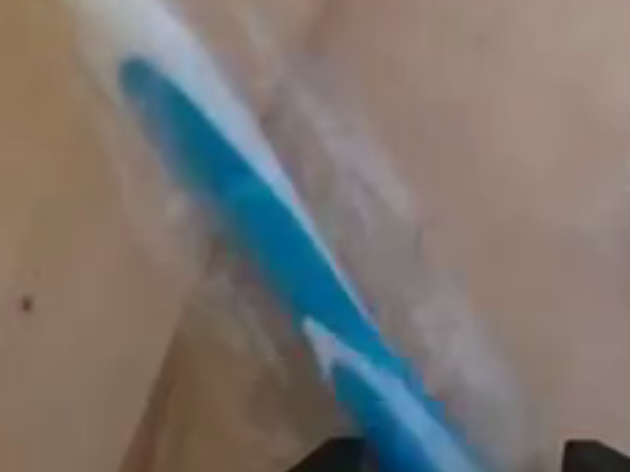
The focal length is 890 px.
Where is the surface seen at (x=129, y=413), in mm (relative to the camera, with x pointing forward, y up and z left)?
(109, -22, 23)

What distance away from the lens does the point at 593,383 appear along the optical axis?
0.112 meters

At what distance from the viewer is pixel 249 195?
0.357 ft

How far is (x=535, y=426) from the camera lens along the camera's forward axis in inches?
4.36

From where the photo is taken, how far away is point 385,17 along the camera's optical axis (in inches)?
4.50

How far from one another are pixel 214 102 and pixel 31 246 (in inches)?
1.11

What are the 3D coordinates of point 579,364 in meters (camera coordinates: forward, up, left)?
(0.112, -0.017, -0.035)

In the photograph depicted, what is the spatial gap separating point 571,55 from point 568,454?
0.051 meters

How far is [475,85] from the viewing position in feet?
0.375

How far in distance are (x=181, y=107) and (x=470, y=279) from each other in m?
0.042

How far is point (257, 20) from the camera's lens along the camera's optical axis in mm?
114

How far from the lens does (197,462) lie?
0.357 feet

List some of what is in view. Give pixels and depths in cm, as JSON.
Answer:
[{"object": "wrapped blue-and-white toothbrush", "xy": [285, 268], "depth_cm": 10.8}]

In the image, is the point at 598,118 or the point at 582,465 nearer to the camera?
the point at 582,465

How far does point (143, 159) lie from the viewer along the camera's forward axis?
0.112 meters
